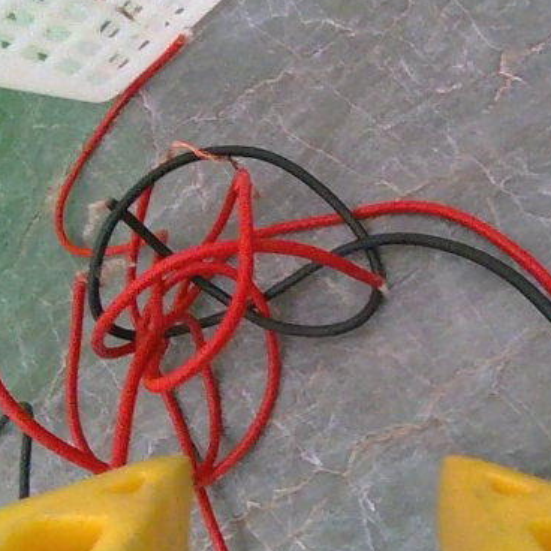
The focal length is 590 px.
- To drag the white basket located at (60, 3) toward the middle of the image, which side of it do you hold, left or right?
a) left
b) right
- b
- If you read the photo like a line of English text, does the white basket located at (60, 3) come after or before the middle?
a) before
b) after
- a
